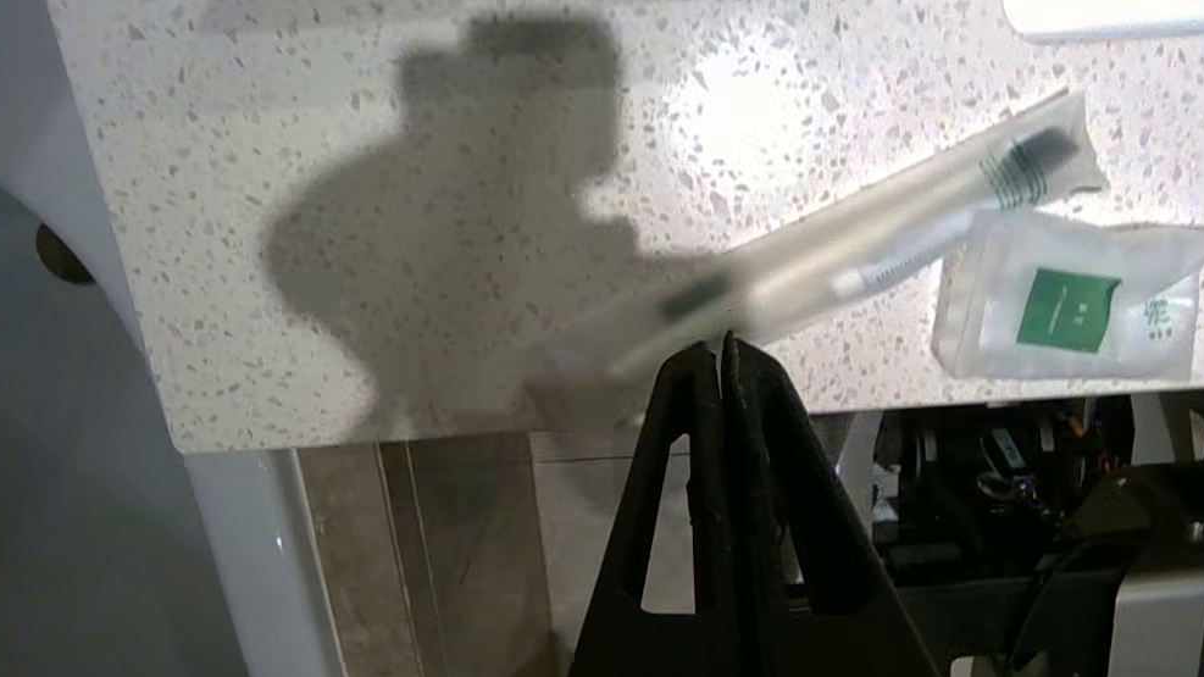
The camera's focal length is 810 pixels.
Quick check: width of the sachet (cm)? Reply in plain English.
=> About 5.3 centimeters across.
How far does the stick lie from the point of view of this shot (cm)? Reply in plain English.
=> Estimated at 28.3 centimeters.
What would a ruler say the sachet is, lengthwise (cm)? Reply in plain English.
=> I make the sachet about 8.8 centimeters.
